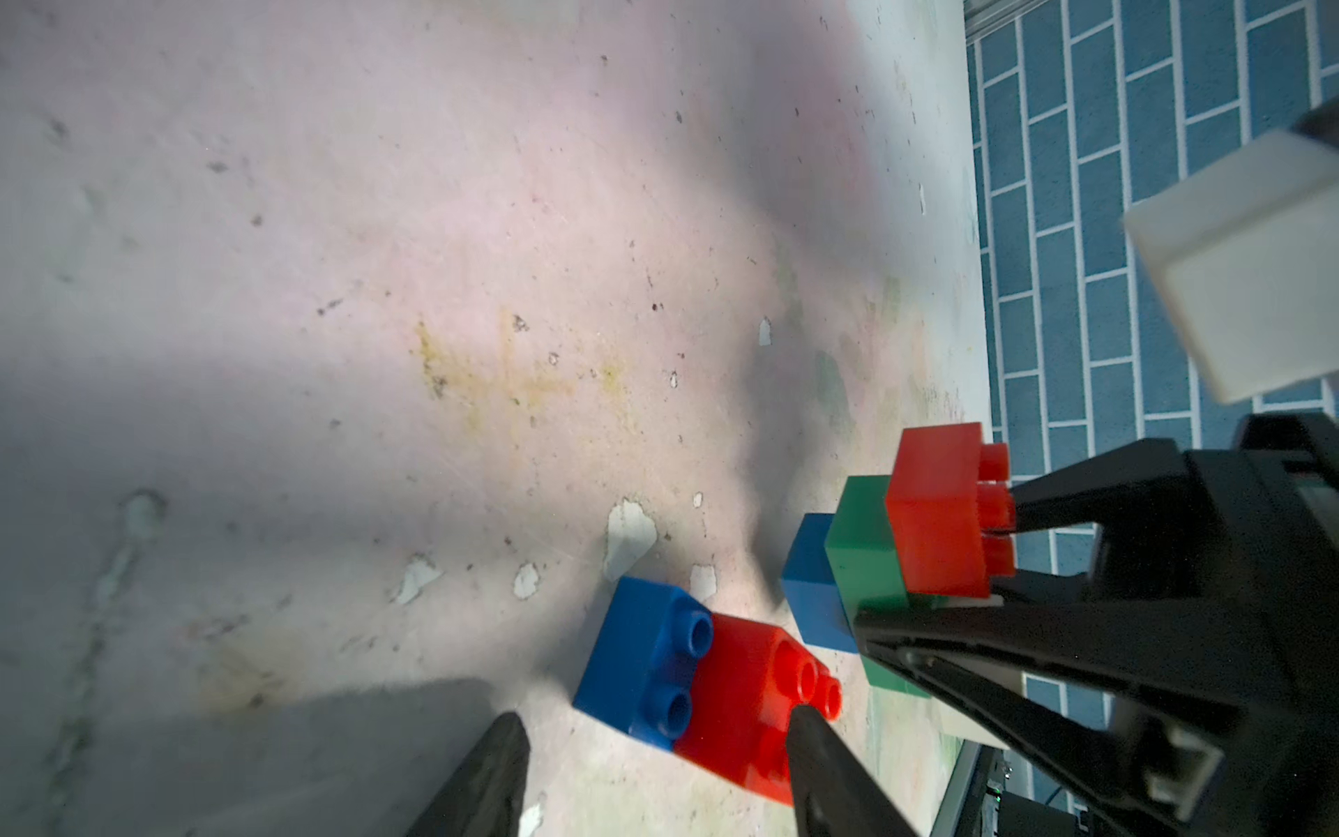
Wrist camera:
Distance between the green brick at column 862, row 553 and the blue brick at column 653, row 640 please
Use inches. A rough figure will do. 3
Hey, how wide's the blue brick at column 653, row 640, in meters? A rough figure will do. 0.02
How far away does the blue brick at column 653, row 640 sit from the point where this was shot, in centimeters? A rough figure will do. 10
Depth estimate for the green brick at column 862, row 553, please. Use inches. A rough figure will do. 5
